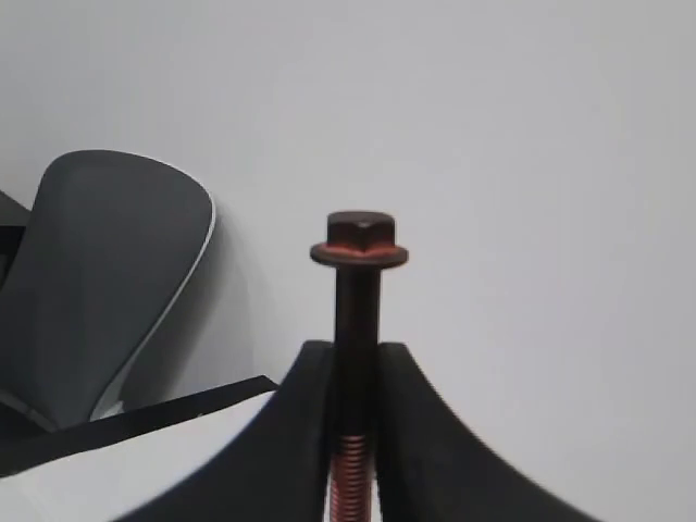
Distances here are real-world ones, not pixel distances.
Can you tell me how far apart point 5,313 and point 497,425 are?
90.4 centimetres

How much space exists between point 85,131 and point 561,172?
0.968m

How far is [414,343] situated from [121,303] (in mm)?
485

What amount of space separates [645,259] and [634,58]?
0.192 m

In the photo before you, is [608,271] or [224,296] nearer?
[608,271]

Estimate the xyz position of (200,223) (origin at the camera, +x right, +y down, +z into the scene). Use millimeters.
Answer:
(-237, -23, 860)

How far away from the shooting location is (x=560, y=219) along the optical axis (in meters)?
0.566

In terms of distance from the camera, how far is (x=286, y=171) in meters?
0.804

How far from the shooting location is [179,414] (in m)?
0.691

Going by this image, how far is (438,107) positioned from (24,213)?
41.86 inches

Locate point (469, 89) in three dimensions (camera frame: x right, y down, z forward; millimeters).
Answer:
(139, -171, 622)

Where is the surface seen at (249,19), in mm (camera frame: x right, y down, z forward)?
(-154, -340, 840)

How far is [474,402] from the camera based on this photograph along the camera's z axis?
640 mm

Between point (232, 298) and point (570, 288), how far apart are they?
53.9cm

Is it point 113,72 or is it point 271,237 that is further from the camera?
point 113,72

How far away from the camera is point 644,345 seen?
20.66 inches

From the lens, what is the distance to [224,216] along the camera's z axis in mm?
892

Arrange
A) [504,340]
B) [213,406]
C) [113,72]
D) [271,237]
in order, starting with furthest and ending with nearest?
[113,72]
[271,237]
[213,406]
[504,340]

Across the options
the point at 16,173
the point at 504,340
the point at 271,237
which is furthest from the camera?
the point at 16,173

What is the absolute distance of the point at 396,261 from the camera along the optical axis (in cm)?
10.3

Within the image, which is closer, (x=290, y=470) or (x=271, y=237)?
(x=290, y=470)

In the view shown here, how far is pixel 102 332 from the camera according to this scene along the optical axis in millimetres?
869

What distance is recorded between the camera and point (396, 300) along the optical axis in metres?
0.701
